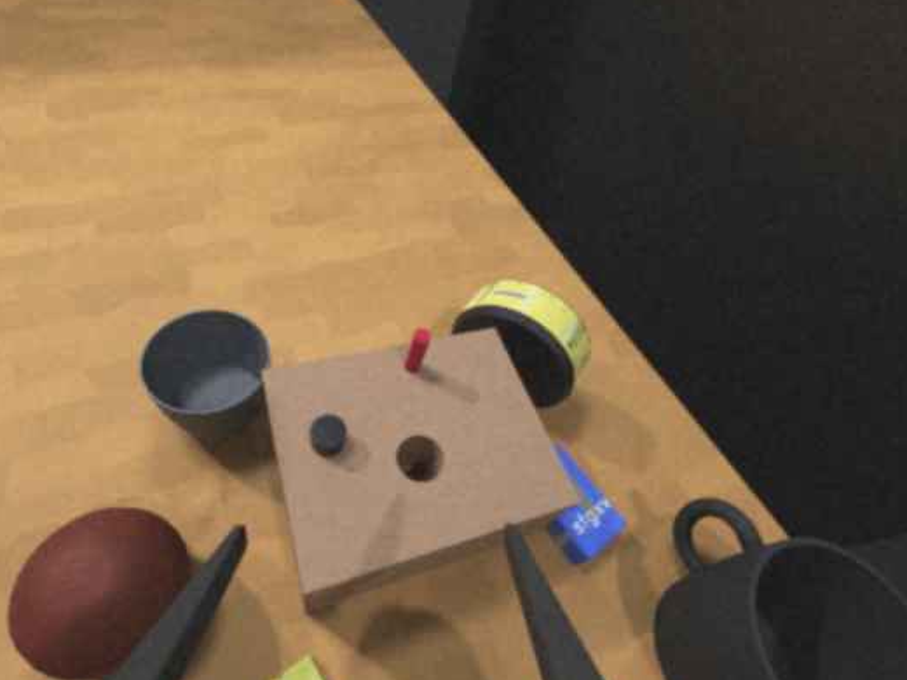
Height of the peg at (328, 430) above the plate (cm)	1.2 cm
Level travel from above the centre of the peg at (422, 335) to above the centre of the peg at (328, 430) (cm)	5.9 cm
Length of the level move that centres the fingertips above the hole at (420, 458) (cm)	5.8 cm
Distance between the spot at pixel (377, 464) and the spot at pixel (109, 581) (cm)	11.2 cm
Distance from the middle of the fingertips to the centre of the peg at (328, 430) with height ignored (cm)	5.9 cm
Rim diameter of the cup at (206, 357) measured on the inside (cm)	6.3 cm
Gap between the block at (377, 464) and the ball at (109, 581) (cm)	4.6 cm
